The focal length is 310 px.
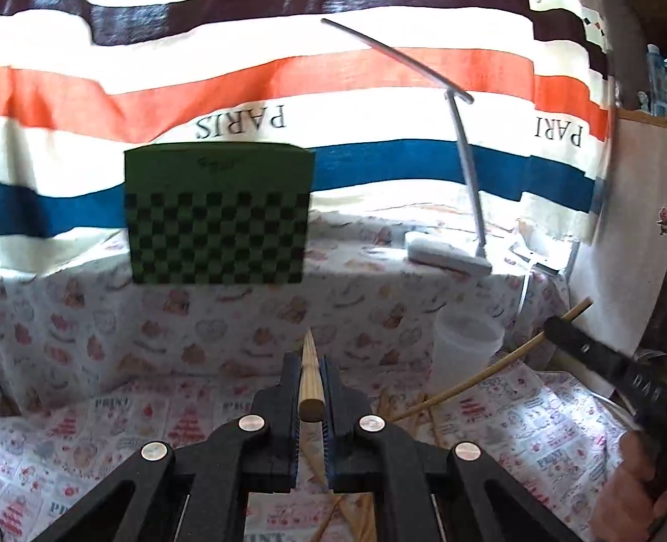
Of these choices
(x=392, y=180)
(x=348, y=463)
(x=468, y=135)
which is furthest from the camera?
(x=392, y=180)

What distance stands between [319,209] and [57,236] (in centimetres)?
35.5

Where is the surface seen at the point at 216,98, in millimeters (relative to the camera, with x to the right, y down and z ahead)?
(-133, -206, 312)

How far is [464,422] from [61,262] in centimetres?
52.8

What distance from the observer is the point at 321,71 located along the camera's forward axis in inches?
14.69

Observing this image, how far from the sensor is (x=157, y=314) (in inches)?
11.96

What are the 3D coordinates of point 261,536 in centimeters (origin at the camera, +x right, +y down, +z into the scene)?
(-5.4, 21.8, 18.3)

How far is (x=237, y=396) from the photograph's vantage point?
0.339 m

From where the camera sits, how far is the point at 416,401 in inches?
14.71

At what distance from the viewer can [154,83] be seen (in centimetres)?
24.5

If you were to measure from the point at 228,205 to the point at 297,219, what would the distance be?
0.065 meters

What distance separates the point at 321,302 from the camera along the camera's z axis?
360mm

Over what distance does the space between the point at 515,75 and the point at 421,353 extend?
0.421 meters

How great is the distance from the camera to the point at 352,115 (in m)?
0.398

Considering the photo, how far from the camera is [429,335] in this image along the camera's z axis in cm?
43.7

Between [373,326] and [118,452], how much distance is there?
0.339 m

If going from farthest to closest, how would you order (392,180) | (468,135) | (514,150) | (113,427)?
(392,180) > (468,135) > (514,150) > (113,427)

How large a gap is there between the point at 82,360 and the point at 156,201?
24.2 cm

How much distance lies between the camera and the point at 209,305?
318 mm

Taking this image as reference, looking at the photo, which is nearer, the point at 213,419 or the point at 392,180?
the point at 213,419

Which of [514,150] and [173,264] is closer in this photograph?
[173,264]

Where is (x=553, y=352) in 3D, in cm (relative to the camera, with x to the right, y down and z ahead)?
(45.6, 16.0, 51.1)

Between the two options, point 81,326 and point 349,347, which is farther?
point 349,347
